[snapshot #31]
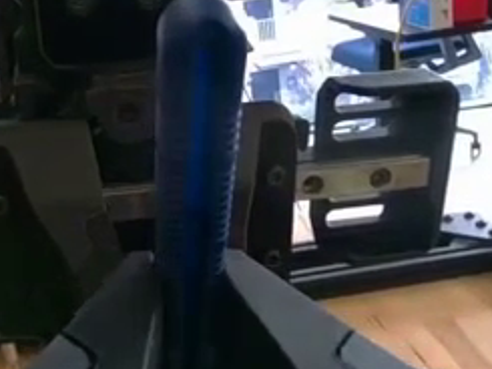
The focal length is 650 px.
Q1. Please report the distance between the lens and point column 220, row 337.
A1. 3.7in.

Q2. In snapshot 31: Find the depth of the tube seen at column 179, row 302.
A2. 3.5in.

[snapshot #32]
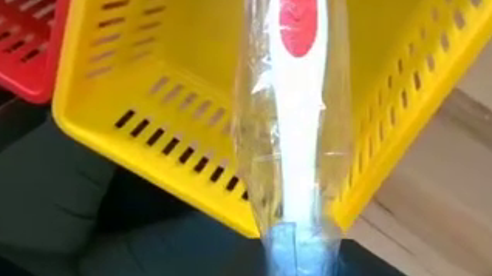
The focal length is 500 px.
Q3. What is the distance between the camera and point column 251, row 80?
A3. 4.1in.

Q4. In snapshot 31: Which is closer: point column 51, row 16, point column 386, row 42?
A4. Point column 51, row 16.

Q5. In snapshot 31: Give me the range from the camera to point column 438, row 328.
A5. 20.5in.

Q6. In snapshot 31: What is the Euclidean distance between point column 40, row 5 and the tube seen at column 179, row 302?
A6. 4.2in.

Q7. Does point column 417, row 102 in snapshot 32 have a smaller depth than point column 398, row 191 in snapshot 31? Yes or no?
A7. Yes.

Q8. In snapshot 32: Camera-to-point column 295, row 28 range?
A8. 4.0in.

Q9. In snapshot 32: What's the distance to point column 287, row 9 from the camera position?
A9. 4.0in.

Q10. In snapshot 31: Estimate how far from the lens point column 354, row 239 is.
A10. 8.3in.

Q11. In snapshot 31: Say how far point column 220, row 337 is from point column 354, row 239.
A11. 4.8in.

